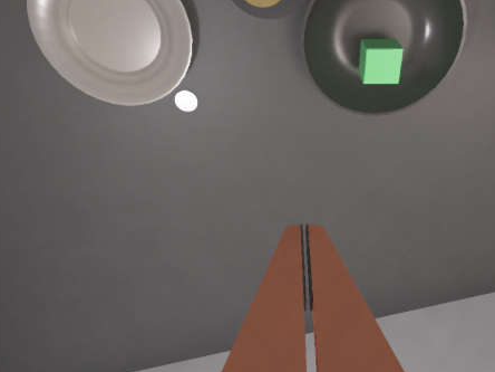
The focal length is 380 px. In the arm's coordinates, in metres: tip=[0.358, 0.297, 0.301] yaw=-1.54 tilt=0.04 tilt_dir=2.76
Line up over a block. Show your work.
Block: at (380, 60)
Going straight down, the gripper lands at: (298, 16)
Error right in the image ≈ 0.079 m
Error up in the image ≈ -0.032 m
Image right, in the arm's axes = (cos(yaw), sin(yaw)) = (cos(-1.54), sin(-1.54)) = (0.031, -1.000)
Image up, in the arm's axes = (-sin(yaw), cos(yaw)) = (1.000, 0.031)
Move = error right × image right + error up × image up = 0.079 × (0.031, -1.000) + (-0.032) × (1.000, 0.031) = (-0.030, -0.080) m
Target = tip + move = (0.358, 0.297) + (-0.030, -0.080) = (0.328, 0.217) m
Length of the move = √((-0.030)² + (-0.080)²) = 0.085 m
Lined up before the move (within 0.02 m)? 0.085 ≥ 0.02, so no
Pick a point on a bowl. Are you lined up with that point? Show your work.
Bowl: at (384, 10)
Going straight down, the gripper lands at: (298, 16)
Error right in the image ≈ 0.084 m
Error up in the image ≈ 0.005 m
Image right, in the arm's axes = (cos(yaw), sin(yaw)) = (cos(-1.54), sin(-1.54)) = (0.031, -1.000)
Image up, in the arm's axes = (-sin(yaw), cos(yaw)) = (1.000, 0.031)
Move = error right × image right + error up × image up = 0.084 × (0.031, -1.000) + 0.005 × (1.000, 0.031) = (0.008, -0.084) m
Target = tip + move = (0.358, 0.297) + (0.008, -0.084) = (0.366, 0.213) m
Length of the move = √(0.008² + (-0.084)²) = 0.084 m
Lined up (within 0.02 m)? 0.084 ≥ 0.02, so no
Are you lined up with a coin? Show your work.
Coin: at (186, 101)
Going straight down, the gripper lands at: (298, 16)
Error right in the image ≈ -0.124 m
Error up in the image ≈ -0.090 m
Image right, in the arm's axes = (cos(yaw), sin(yaw)) = (cos(-1.54), sin(-1.54)) = (0.031, -1.000)
Image up, in the arm's axes = (-sin(yaw), cos(yaw)) = (1.000, 0.031)
Move = error right × image right + error up × image up = -0.124 × (0.031, -1.000) + (-0.090) × (1.000, 0.031) = (-0.094, 0.121) m
Target = tip + move = (0.358, 0.297) + (-0.094, 0.121) = (0.264, 0.418) m
Length of the move = √((-0.094)² + 0.121²) = 0.153 m
Lined up (within 0.02 m)? 0.153 ≥ 0.02, so no
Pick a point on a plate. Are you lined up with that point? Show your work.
Plate: at (109, 22)
Going straight down, the gripper lands at: (298, 16)
Error right in the image ≈ -0.186 m
Error up in the image ≈ -0.005 m
Image right, in the arm's axes = (cos(yaw), sin(yaw)) = (cos(-1.54), sin(-1.54)) = (0.031, -1.000)
Image up, in the arm's axes = (-sin(yaw), cos(yaw)) = (1.000, 0.031)
Move = error right × image right + error up × image up = -0.186 × (0.031, -1.000) + (-0.005) × (1.000, 0.031) = (-0.011, 0.186) m
Target = tip + move = (0.358, 0.297) + (-0.011, 0.186) = (0.347, 0.483) m
Length of the move = √((-0.011)² + 0.186²) = 0.186 m
Lined up (within 0.02 m)? 0.186 ≥ 0.02, so no
